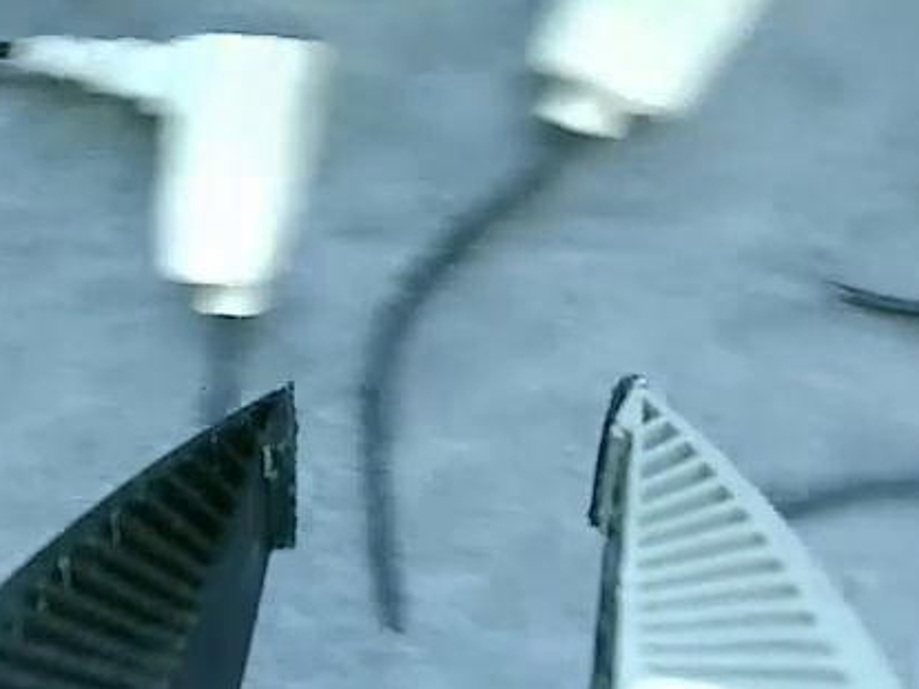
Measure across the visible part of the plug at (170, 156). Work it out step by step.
True span ≈ 4.7 cm
Opposite edges: (170, 40), (170, 278)
Apparent span = 278 − 40 = 238 px
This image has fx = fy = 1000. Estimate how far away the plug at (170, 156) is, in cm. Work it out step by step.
Distance from the camera = focal length × true span / apparent span = 1000 × 4.7 / 238 = 19.7 cm
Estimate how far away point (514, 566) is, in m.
0.231
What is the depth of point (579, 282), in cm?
21.3
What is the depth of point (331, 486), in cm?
23.5
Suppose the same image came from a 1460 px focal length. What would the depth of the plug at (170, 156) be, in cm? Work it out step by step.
Distance from the camera = focal length × true span / apparent span = 1460 × 4.7 / 238 = 28.8 cm
